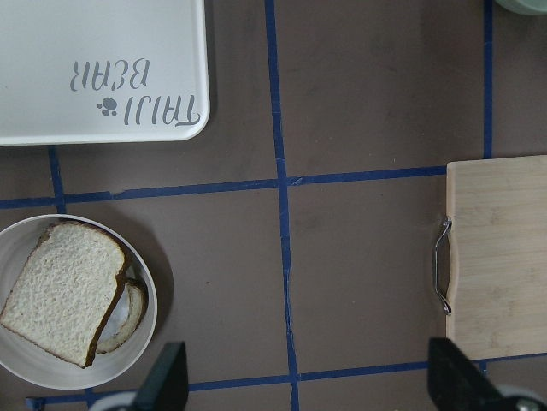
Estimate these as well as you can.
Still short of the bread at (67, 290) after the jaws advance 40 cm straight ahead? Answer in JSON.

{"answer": false}

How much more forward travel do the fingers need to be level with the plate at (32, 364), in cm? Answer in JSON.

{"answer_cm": 27.1}

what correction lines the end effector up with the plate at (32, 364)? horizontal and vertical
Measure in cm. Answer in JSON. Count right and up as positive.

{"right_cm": -28.7, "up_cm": -15.3}

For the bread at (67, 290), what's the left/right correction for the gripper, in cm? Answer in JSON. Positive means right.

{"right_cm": -22.8}

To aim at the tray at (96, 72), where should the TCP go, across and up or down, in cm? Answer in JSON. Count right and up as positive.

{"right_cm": -20.0, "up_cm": 16.7}

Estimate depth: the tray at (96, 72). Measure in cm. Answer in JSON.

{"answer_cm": 41.5}

